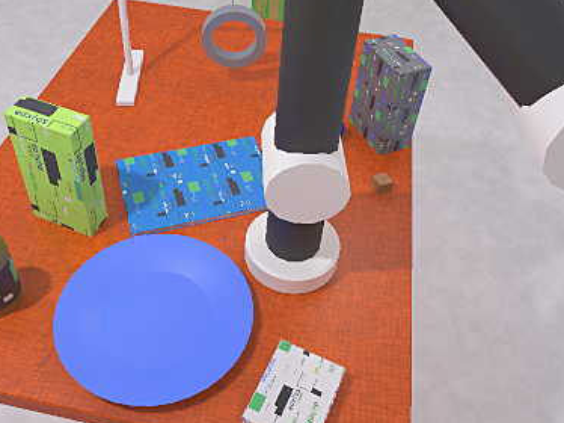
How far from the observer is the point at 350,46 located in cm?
54.5

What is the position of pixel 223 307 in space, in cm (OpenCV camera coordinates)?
(-7.1, 11.6, 74.1)

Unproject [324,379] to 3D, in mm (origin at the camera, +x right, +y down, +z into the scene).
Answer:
(46, 183, 675)

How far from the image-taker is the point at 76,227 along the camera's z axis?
0.80 metres

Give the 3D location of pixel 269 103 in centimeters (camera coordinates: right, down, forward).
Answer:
(-2.3, -18.8, 103.6)

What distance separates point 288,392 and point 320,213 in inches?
7.65

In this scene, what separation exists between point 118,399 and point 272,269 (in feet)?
0.76

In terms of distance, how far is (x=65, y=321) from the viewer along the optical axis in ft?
2.30

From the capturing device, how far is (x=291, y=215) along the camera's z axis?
67.5 centimetres

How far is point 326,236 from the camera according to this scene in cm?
79.6

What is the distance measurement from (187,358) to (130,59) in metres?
0.56

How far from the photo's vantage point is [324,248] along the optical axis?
0.78 meters

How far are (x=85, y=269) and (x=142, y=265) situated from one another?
7.1 cm

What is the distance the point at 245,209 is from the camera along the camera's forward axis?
2.795ft

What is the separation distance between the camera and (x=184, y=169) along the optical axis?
895 millimetres

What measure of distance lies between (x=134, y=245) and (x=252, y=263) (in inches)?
6.19

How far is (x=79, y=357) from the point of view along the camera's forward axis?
67.5cm
